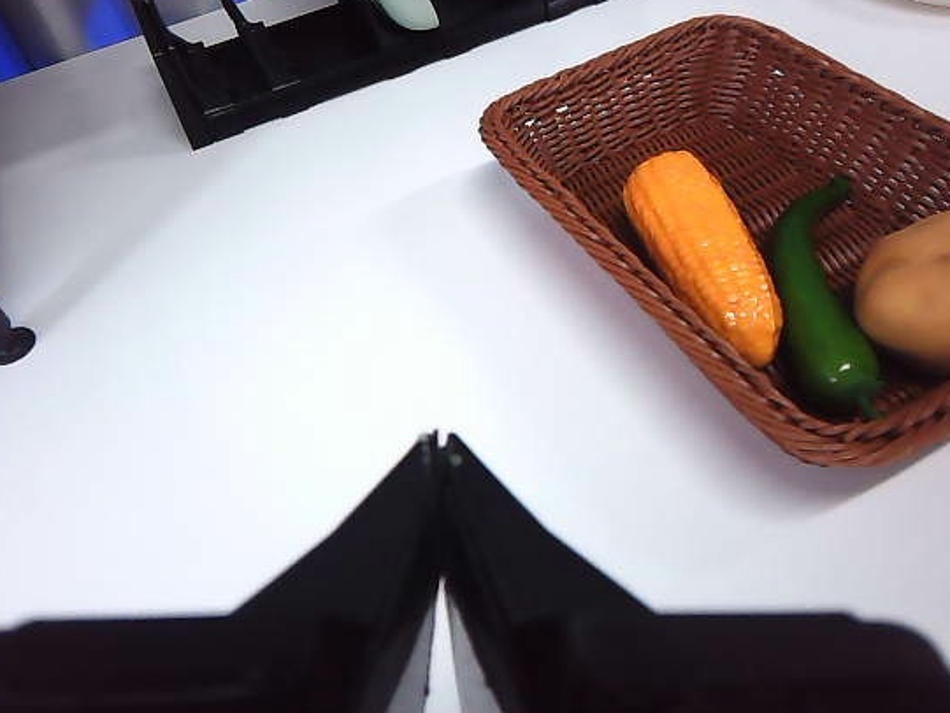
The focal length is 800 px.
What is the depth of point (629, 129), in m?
0.51
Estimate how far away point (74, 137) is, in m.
0.65
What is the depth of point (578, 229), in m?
0.40
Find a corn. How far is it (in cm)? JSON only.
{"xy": [706, 253], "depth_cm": 37.5}
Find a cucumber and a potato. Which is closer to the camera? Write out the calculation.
Cucumber: at (813, 299), depth ≈ 36.6 cm
Potato: at (929, 290), depth ≈ 33.0 cm
Compare the depths: 33.0 < 36.6
Closer to the camera: potato
